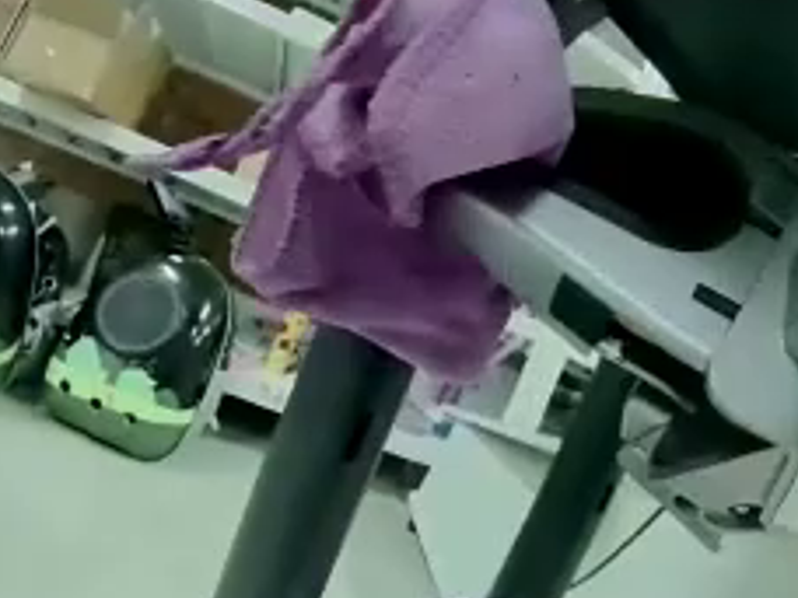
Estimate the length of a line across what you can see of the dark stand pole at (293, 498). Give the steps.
Physical span: about 4.3 cm
Endpoints: (256, 483), (347, 520)
Span in the image = sqrt((347 - 256)^2 + (520 - 483)^2) = 98 px
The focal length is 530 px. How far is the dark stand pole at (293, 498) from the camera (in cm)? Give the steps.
Distance = focal length * physical span / span in the image = 530 * 4.3 / 98 = 23.3 cm
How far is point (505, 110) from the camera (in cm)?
12.1
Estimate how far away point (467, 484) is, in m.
1.061
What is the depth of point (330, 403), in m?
0.220
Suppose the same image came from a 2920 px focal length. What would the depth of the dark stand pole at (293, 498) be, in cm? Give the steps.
Distance = focal length * physical span / span in the image = 2920 * 4.3 / 98 = 128.1 cm
